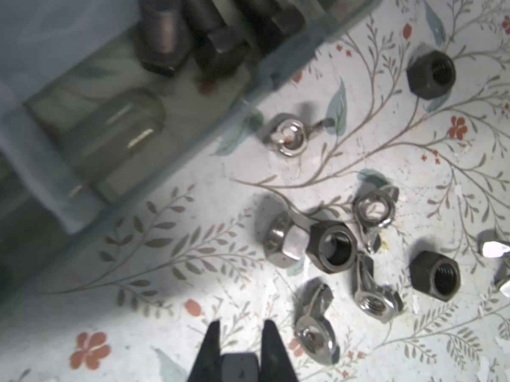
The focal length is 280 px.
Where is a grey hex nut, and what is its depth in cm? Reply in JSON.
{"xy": [433, 269], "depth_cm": 15.9}
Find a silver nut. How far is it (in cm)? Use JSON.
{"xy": [287, 237], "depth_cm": 12.8}
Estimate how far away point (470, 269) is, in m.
0.182
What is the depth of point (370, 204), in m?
0.159
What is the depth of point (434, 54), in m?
0.168
